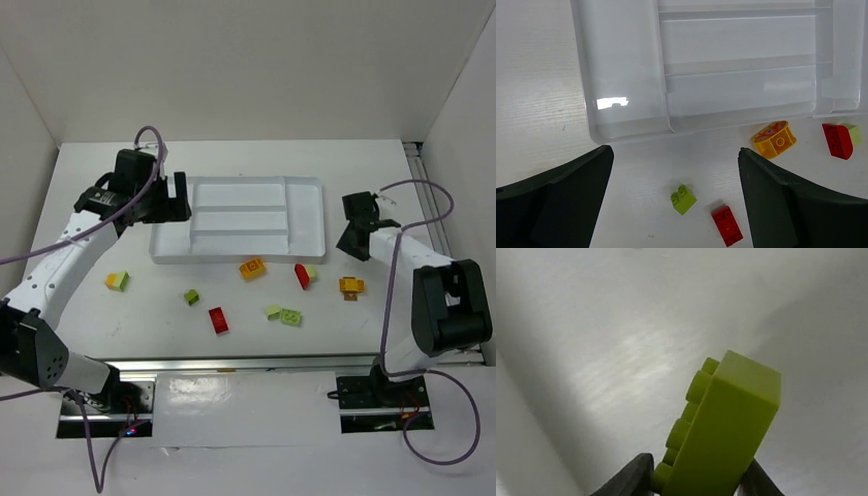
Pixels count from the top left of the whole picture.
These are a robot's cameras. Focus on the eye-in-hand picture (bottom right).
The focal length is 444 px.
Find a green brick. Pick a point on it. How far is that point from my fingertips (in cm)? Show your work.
Where the fingertips would meet: pixel (694, 465), depth ≈ 14.9 cm
Green brick: pixel (719, 435), depth ≈ 12.0 cm
Ahead = object depth - fingertip depth = 12.0 - 14.9 = -2.9 cm
Right of the fingertips ≈ 0.8 cm
Down from the fingertips ≈ -1.2 cm
Distance = √(ahead² + right² + down²) = √((-2.9)² + 0.8² + (-1.2)²) = 3.2 cm
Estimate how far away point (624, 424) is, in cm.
19.0
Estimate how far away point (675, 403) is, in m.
0.18
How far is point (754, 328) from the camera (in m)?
0.17
